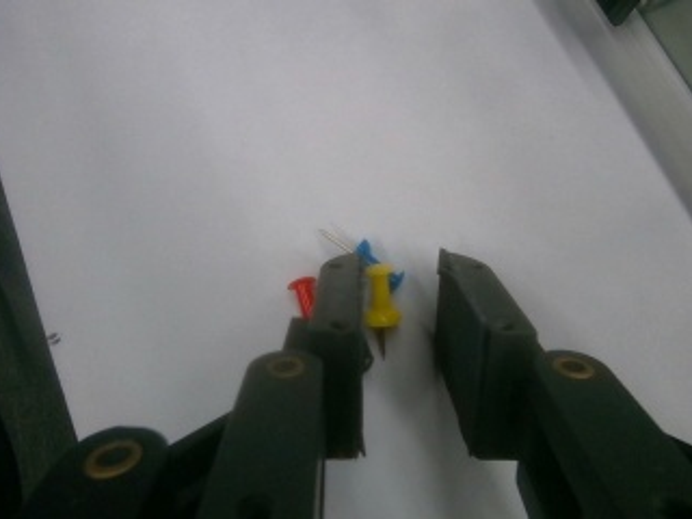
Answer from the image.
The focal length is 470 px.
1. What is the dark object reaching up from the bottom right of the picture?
It is one of the gripper's fingers.
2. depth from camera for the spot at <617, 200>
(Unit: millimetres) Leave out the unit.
112
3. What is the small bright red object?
A push pin
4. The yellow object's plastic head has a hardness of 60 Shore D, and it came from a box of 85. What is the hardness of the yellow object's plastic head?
Its hardness is 60 Shore D.
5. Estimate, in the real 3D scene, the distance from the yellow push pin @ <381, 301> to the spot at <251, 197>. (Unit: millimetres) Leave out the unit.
48
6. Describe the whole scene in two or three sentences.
A dark two-fingered gripper reaches over a plain white surface where a few colourful push pins lie close together. A yellow pin sits between the fingers, with a blue one just behind it and a red one partly hidden by the left finger. Dark and grey areas show at the edges of the picture.
